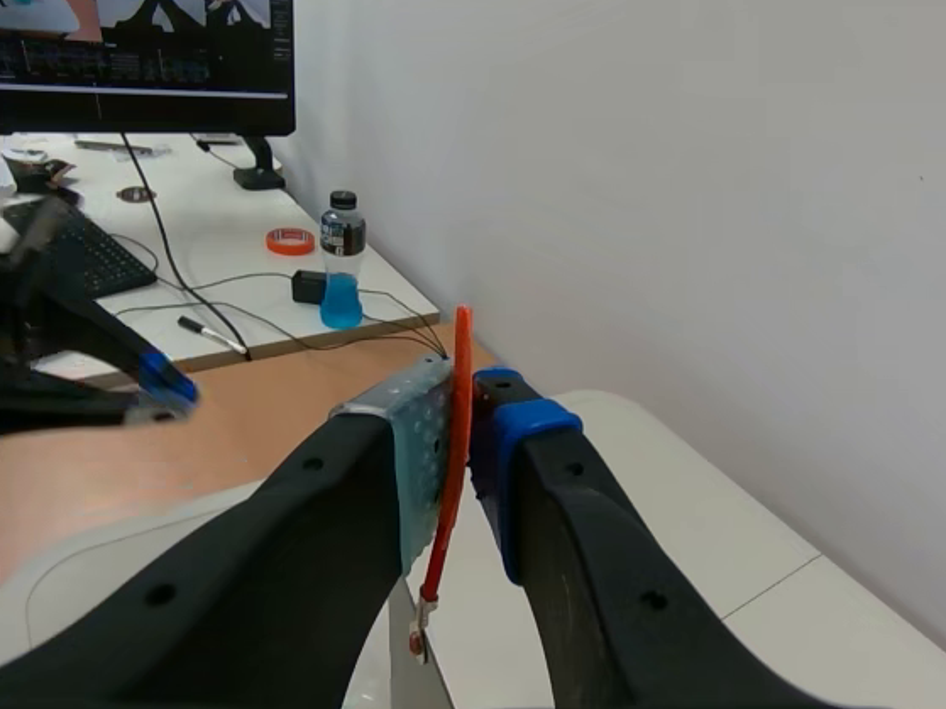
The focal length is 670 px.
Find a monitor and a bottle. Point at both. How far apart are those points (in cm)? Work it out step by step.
Monitor: at (80, 51), depth ≈ 111.3 cm
Bottle: at (342, 224), depth ≈ 100.3 cm
Gap in the image plane ≈ 58.0 cm
Depth gap = 111.3 - 100.3 = 11.0 cm
Distance = sqrt(gap in the image plane^2 + depth gap^2) = sqrt(58.0^2 + 11.0^2) = 59.0 cm
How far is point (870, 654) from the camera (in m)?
0.490
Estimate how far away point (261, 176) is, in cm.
153.8
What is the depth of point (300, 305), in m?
1.134
